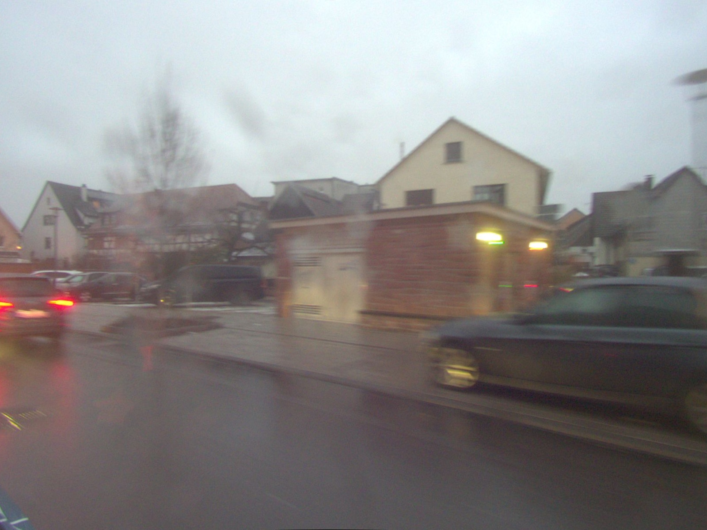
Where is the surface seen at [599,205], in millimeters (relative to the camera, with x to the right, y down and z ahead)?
(26482, -6223, 48837)

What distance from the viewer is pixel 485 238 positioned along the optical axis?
10.1 m

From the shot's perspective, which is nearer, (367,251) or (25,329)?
(25,329)

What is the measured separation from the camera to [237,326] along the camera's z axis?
1212cm

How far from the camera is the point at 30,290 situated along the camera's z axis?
835 cm

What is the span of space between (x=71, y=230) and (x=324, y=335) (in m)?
58.2

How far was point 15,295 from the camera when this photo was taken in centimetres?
812

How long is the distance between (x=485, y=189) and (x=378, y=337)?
63.7ft

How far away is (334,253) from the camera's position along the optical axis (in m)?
12.7

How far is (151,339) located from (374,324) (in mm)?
5413

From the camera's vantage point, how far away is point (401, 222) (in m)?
11.4

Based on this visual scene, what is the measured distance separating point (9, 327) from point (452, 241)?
30.0 ft

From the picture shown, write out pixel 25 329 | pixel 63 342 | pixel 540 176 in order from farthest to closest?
1. pixel 540 176
2. pixel 63 342
3. pixel 25 329

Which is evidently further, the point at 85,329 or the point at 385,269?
the point at 385,269

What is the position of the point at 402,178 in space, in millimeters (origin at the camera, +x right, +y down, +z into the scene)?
(2905, -4980, 26162)

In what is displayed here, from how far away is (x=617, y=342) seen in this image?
445 cm

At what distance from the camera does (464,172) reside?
24724 mm

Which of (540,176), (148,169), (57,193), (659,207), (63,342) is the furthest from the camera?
(57,193)

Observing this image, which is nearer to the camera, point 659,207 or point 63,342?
point 63,342

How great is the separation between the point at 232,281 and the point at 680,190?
1408 inches

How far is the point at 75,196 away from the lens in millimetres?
59924

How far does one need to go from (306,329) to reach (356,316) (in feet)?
5.27

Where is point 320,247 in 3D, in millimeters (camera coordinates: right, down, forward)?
(-991, -523, 13090)
